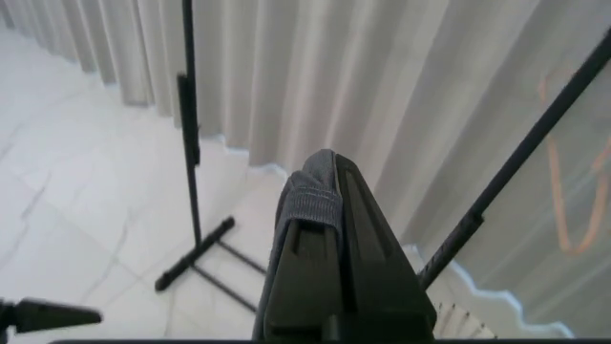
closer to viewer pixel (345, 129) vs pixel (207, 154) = pixel (345, 129)
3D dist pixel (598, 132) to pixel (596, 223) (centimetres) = 30.7
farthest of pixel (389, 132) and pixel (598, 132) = pixel (389, 132)
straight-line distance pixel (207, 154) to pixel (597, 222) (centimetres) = 162.3
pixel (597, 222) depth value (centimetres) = 94.0
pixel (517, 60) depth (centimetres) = 85.1
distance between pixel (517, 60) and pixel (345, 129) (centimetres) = 61.5
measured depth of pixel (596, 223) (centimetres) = 94.2
